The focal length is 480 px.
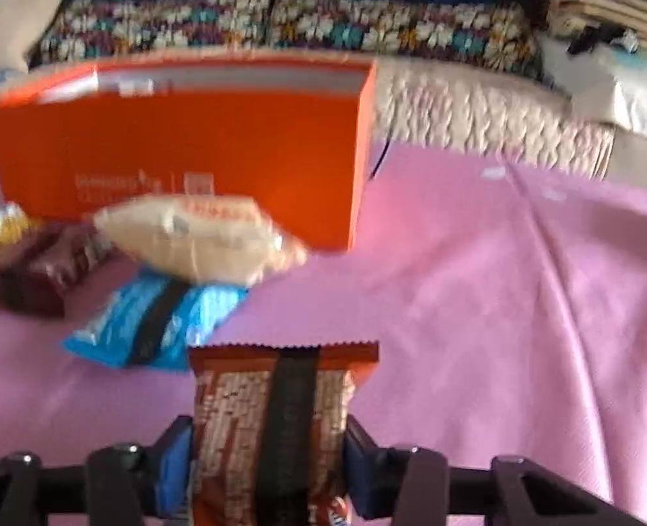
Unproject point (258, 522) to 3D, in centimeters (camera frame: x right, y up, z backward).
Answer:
(-1.5, -6.2, -10.4)

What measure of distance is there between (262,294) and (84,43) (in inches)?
51.60

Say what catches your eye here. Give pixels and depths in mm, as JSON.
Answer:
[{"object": "blurred brown snack packet", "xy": [273, 449], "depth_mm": 116}]

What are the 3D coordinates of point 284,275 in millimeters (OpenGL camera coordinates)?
(-23, -7, -295)

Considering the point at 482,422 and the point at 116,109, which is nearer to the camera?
the point at 482,422

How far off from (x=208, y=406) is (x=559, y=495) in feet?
0.295

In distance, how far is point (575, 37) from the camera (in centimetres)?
104.1

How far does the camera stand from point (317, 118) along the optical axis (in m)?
0.273

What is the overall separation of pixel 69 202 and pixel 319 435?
29.3 centimetres

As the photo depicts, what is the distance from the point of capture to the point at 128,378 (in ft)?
0.698

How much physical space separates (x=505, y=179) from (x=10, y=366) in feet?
1.499

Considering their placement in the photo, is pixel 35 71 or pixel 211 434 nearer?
pixel 211 434

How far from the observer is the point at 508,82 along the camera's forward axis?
1.008 metres

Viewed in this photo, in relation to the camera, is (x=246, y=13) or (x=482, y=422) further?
(x=246, y=13)

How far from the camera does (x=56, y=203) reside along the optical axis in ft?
1.073

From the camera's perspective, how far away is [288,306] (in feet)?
0.883

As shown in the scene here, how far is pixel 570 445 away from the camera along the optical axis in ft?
0.624

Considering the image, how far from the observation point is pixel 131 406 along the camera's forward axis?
0.198 metres
